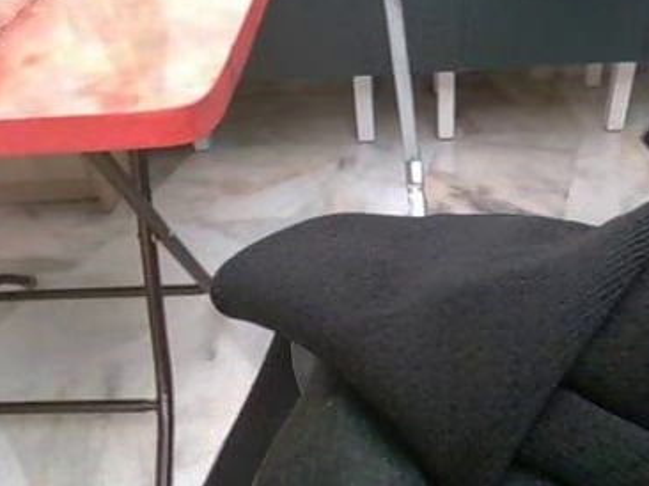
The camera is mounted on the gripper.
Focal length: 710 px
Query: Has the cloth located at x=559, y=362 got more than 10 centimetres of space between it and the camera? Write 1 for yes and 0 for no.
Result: 0
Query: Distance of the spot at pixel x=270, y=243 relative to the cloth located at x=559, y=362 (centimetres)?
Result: 5.4
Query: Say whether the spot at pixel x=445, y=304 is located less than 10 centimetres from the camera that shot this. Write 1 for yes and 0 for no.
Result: 1
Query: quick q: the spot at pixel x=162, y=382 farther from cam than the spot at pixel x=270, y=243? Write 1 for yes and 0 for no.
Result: 1
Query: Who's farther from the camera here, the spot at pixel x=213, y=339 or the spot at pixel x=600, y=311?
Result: spot at pixel x=213, y=339
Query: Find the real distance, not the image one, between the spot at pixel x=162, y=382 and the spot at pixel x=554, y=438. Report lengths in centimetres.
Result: 89.6
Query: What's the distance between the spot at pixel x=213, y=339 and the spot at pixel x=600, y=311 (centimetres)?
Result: 119.0
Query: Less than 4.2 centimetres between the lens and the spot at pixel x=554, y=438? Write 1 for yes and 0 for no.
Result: 0
